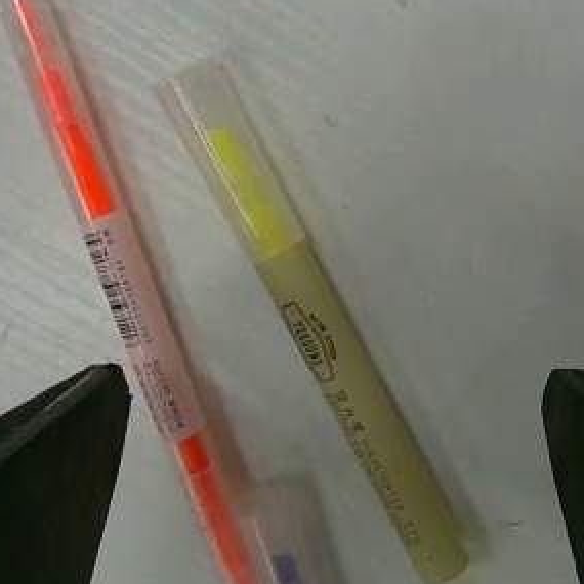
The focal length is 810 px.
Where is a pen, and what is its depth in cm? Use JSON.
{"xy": [199, 99], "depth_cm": 15.7}
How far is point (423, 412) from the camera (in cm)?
16.5
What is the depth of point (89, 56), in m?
0.158
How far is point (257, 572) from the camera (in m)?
0.179
